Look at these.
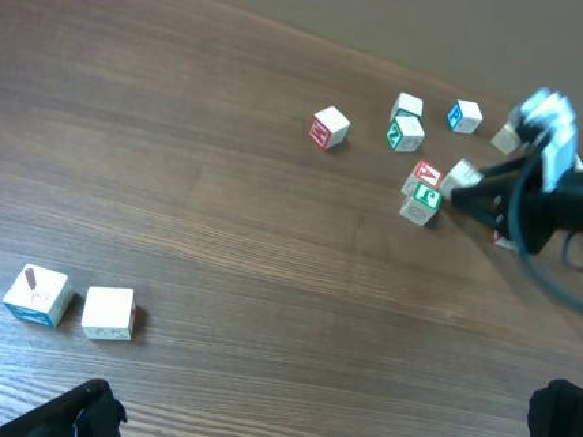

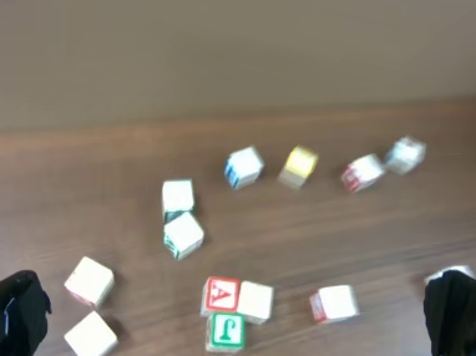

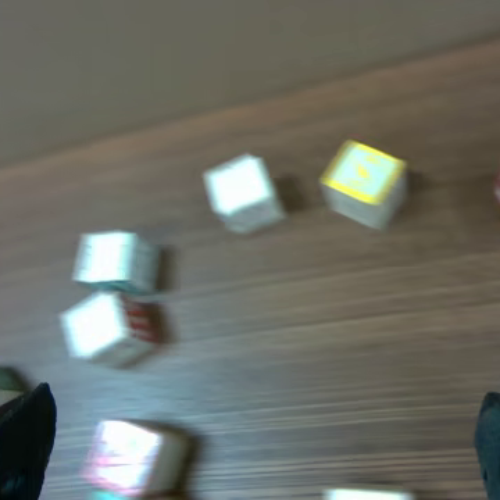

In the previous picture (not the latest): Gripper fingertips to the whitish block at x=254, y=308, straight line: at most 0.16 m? No
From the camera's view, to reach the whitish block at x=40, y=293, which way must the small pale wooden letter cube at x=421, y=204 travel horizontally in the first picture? Left
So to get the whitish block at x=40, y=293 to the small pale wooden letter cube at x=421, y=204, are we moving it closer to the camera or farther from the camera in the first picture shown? Farther
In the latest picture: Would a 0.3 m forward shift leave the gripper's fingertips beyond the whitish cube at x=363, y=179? Yes
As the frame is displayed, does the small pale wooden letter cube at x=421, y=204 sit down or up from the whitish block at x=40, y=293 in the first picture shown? Up
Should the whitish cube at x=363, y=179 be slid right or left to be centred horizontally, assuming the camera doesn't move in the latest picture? Left
